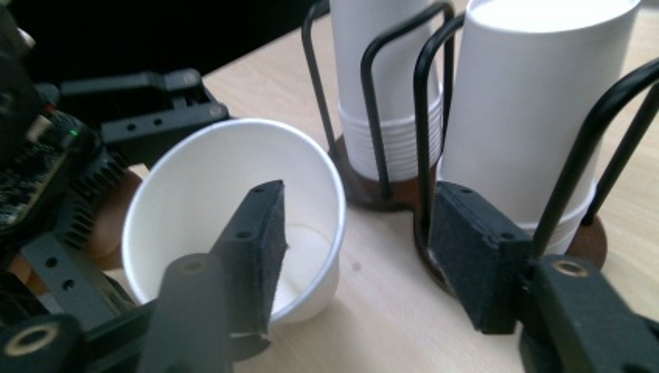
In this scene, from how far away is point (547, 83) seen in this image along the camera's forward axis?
115mm

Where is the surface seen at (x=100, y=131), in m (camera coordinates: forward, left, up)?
(0.142, 0.097, 0.023)

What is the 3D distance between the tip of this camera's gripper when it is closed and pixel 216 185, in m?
0.065

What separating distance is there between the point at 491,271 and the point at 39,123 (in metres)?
0.141

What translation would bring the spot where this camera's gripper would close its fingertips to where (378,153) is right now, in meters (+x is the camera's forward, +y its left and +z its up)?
(0.106, -0.023, 0.028)

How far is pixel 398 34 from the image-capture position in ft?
0.548

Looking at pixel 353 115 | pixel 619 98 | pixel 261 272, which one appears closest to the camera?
pixel 261 272

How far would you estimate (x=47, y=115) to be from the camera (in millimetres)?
113

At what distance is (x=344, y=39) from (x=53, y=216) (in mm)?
164

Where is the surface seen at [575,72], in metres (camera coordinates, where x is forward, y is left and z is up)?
(0.112, -0.082, 0.038)

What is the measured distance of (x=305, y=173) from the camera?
0.139 m

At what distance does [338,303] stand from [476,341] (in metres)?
0.079

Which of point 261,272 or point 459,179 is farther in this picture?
point 459,179

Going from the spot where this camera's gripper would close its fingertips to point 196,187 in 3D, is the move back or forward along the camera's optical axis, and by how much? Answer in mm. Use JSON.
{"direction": "forward", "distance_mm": 26}

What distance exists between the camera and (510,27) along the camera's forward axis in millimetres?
112

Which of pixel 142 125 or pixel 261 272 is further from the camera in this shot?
pixel 142 125

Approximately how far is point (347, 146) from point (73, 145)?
0.602 ft

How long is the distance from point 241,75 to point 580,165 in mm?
439

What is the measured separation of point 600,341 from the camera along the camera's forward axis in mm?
47

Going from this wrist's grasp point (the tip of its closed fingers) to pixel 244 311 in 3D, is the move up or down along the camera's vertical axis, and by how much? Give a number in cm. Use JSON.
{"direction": "down", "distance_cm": 2.0}

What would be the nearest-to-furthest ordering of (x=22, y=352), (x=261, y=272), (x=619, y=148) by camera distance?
(x=22, y=352)
(x=261, y=272)
(x=619, y=148)

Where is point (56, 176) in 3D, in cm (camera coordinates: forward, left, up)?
(11.3, 9.2, 0.3)

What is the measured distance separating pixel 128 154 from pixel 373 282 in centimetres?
15.4

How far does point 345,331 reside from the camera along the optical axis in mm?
196

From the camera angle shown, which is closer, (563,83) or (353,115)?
(563,83)

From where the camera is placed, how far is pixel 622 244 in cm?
19.8

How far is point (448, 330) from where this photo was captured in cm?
18.5
